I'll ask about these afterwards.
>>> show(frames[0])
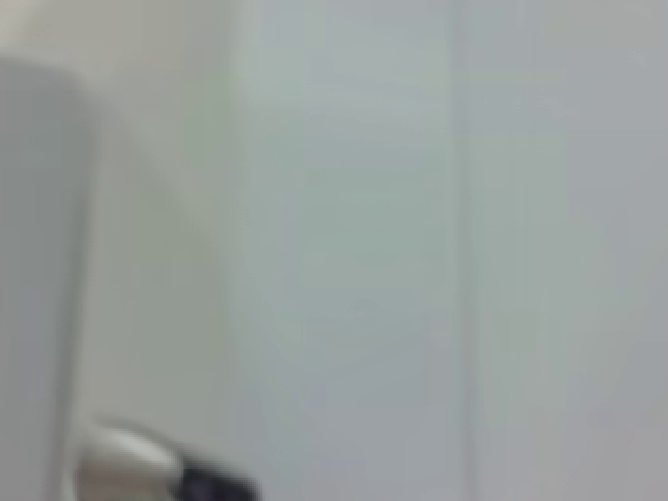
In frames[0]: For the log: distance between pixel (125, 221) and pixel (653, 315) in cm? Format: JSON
{"estimate_cm": 84.0}
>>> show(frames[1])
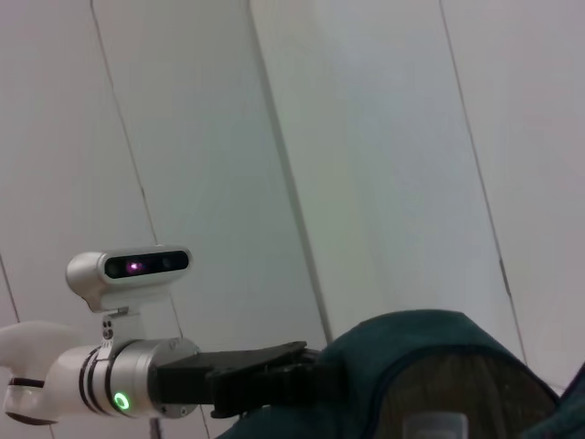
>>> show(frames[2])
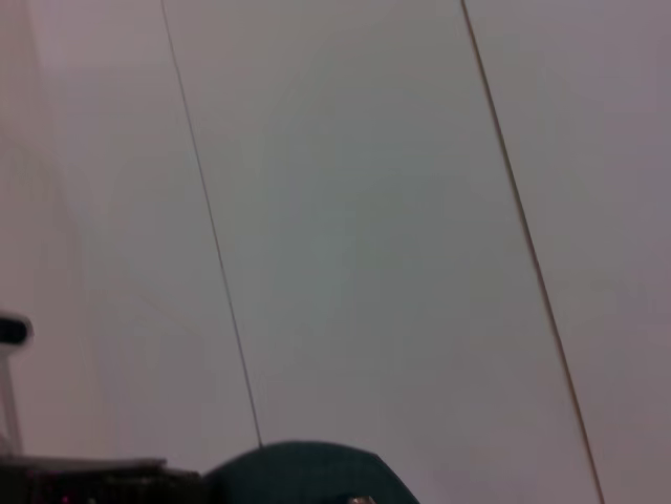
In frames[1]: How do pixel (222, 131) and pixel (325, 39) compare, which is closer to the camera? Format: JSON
{"estimate": "pixel (325, 39)"}
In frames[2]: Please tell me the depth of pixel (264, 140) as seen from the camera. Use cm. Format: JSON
{"estimate_cm": 62.9}
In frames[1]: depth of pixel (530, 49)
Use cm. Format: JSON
{"estimate_cm": 51.4}
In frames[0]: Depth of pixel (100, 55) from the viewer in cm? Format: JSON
{"estimate_cm": 154.8}
